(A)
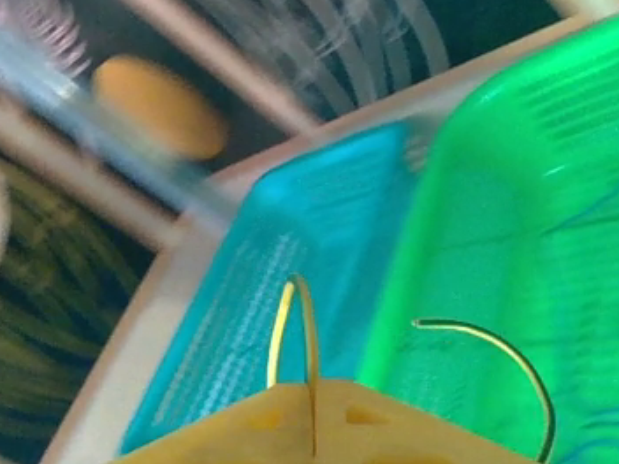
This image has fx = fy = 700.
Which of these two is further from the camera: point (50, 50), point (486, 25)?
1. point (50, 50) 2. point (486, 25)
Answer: 1.
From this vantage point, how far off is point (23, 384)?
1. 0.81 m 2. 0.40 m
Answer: 1.
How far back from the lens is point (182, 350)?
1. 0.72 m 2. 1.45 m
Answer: 1.
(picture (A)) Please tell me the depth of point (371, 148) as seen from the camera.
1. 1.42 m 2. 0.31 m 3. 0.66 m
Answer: 3.
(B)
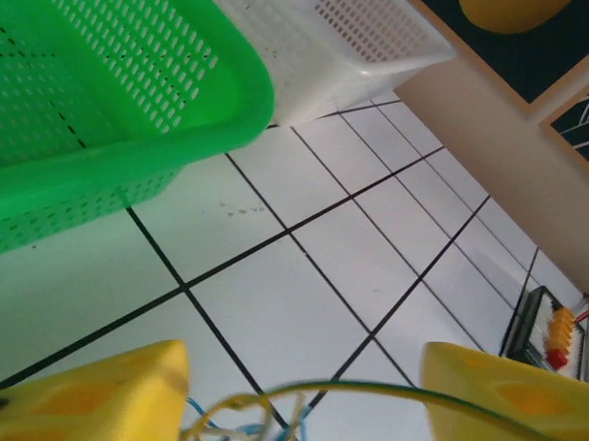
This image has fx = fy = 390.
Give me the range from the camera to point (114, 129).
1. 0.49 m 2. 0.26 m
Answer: 2.
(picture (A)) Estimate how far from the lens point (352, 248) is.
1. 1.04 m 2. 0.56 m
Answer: 2.
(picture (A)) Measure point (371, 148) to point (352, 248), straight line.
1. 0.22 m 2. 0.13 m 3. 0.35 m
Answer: 2.
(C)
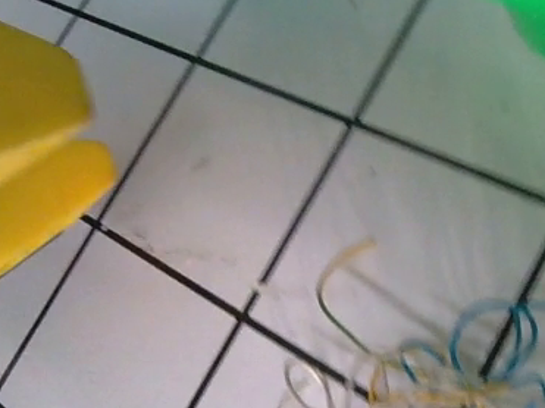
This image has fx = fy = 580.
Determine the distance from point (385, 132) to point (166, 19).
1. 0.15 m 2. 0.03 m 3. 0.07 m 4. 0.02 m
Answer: 1.
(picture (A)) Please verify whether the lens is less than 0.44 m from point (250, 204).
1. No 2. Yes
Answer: 1.
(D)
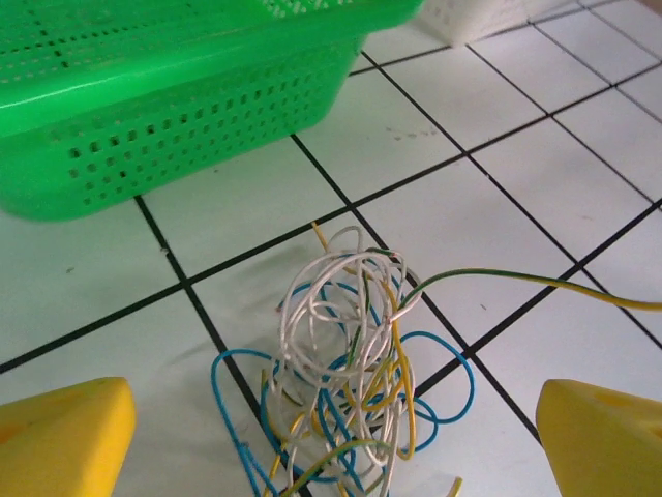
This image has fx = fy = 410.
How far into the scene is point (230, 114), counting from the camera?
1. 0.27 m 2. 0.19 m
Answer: 2.
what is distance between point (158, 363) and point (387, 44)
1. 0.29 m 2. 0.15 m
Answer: 1.
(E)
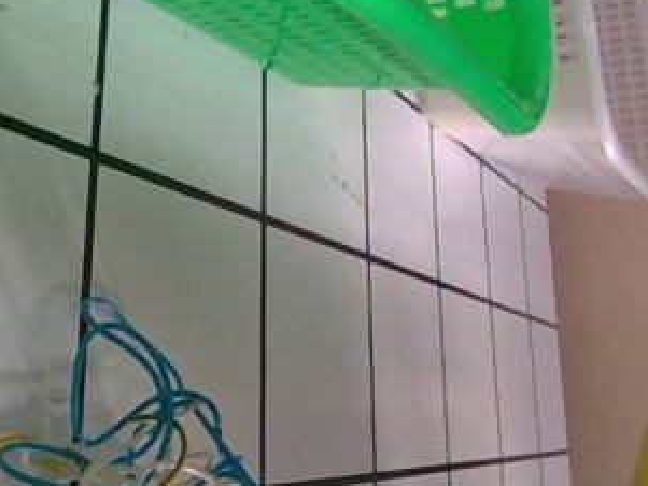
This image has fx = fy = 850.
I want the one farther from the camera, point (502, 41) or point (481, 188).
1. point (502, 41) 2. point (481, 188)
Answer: 2.
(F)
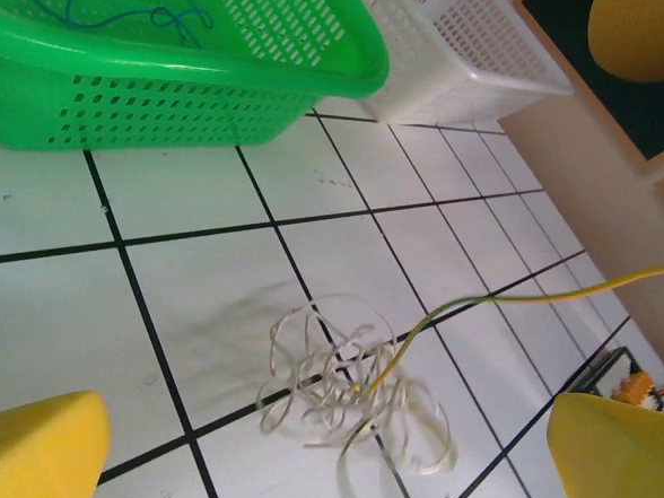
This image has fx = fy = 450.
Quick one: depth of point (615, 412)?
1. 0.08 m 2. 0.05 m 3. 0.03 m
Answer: 1.
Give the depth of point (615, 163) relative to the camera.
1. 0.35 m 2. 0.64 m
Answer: 2.
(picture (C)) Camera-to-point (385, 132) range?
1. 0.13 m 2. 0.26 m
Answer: 2.
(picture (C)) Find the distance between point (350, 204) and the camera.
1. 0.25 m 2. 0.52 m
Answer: 1.
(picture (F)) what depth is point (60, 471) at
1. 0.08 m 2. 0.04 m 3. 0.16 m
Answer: 1.
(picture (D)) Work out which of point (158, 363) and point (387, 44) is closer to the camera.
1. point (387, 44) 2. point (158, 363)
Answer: 2.
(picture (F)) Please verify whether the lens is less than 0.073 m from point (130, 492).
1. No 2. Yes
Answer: 1.
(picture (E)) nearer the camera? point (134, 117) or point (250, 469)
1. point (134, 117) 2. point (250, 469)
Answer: 1.
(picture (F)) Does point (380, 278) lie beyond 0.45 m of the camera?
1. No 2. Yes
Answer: 1.
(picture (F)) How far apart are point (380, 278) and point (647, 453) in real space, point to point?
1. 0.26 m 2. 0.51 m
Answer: 1.
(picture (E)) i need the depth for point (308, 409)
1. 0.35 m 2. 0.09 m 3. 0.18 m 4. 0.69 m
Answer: 1.
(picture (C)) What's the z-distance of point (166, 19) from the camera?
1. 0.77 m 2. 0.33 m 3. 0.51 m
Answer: 2.
